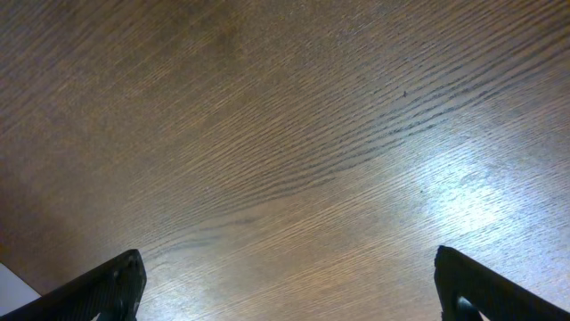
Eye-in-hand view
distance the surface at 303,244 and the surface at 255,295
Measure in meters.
0.079 meters

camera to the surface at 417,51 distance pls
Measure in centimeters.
19.0 centimeters

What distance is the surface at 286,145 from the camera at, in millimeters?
222 millimeters

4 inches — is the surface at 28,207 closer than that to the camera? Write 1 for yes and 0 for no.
0

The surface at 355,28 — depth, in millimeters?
188 millimeters

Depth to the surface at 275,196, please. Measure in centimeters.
23.9 centimeters

